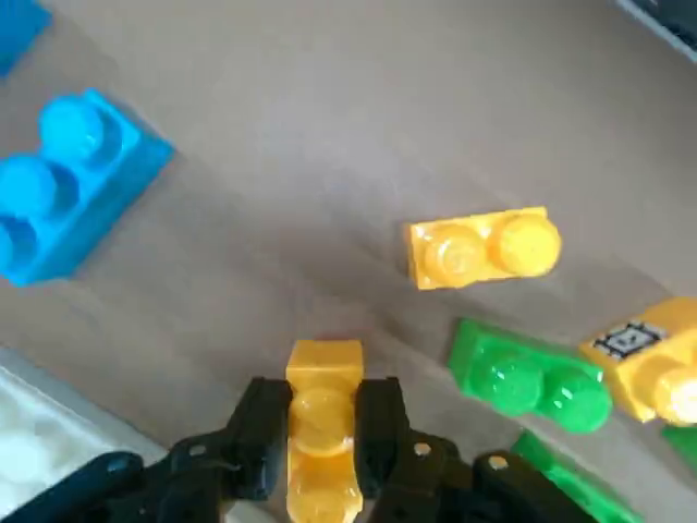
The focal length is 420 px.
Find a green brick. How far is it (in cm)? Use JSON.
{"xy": [532, 376], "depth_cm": 18.2}
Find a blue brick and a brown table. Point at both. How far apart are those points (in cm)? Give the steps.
Blue brick: pixel (65, 180), depth ≈ 18.2 cm
Brown table: pixel (294, 163), depth ≈ 22.6 cm
Offset in the image plane ≈ 9.6 cm
Depth offset = 22.6 - 18.2 = 4.4 cm
Straight-line distance = √(offset in the image plane² + depth offset²) = √(9.6² + 4.4²) = 10.6 cm
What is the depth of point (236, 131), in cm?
22.5
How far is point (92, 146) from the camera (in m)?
0.174
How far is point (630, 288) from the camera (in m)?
0.232
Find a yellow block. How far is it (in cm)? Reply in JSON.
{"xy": [323, 435], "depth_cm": 13.5}
